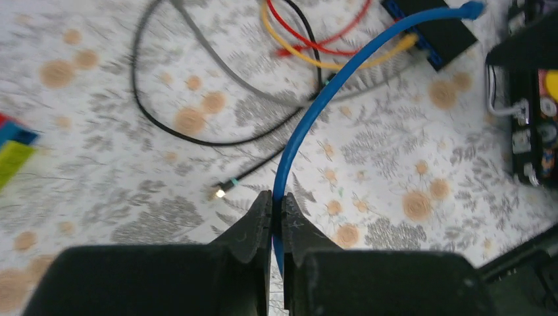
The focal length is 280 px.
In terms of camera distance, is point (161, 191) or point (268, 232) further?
point (161, 191)

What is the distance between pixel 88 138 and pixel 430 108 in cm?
46.8

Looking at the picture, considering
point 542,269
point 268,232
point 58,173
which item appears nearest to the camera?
point 268,232

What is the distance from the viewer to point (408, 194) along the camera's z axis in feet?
1.27

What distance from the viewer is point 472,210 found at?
0.39 m

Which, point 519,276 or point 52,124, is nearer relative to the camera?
point 52,124

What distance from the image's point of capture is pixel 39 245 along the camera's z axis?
1.078 feet

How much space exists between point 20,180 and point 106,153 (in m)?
0.10

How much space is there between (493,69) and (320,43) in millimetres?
269

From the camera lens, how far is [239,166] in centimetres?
36.9

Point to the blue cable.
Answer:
(309,118)

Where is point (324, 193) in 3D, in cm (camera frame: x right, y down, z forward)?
(5.9, 4.2, 37.5)

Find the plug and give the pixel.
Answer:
(470, 10)

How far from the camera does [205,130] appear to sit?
37.2cm

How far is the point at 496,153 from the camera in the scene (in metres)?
0.41

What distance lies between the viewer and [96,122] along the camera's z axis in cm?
35.9

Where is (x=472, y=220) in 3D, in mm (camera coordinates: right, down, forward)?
(267, 82, 390)

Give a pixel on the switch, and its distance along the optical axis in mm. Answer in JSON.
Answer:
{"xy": [450, 36], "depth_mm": 405}

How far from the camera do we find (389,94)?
409mm

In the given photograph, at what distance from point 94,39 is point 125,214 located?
24.1 centimetres
